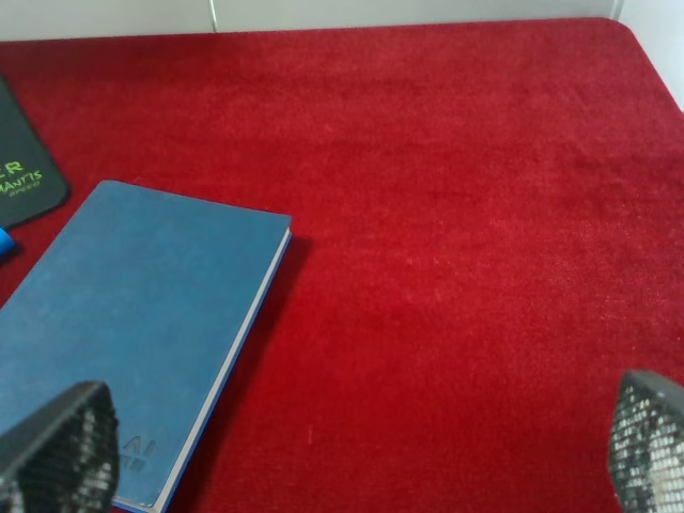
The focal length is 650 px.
**Question:** What depth would a depth sensor at the camera report for the point at (568,296) in inches?
**Answer:** Estimated at 17.4 inches.

**Question:** Out of the point at (164,347) and the point at (279,124), which is closer in?
**Answer:** The point at (164,347).

**Question:** Depth to the point at (305,430), please. (in inches)
**Answer:** The point at (305,430) sits about 15.1 inches away.

**Question:** Which of the point at (496,323) and the point at (492,188) is the camera farther from?
**Answer:** The point at (492,188) is further away.

**Question:** Where along the depth axis is the point at (277,25), counting from the camera in inches?
**Answer:** Maybe 26.3 inches.

